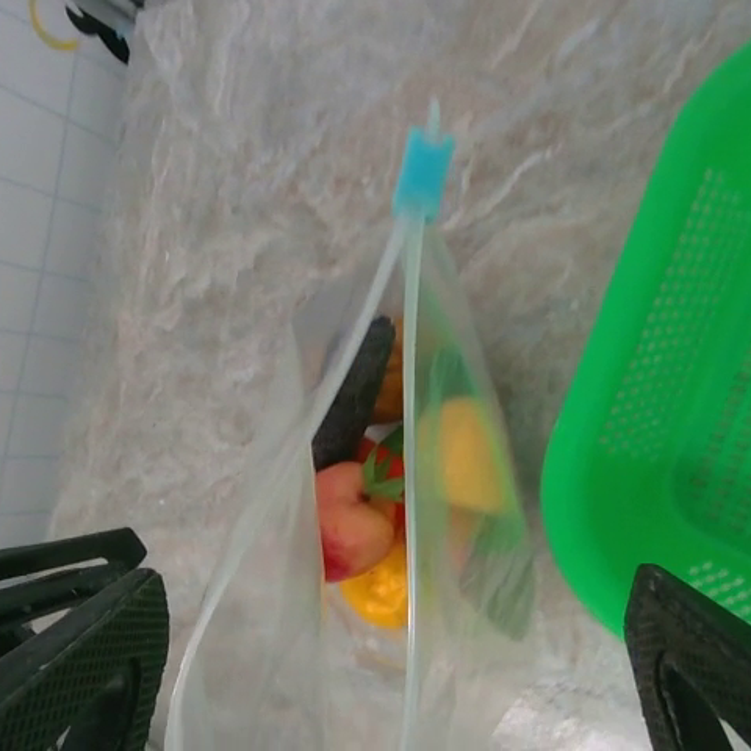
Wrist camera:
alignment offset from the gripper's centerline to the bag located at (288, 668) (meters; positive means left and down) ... +0.075, +0.321
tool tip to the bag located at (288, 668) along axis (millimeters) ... 241
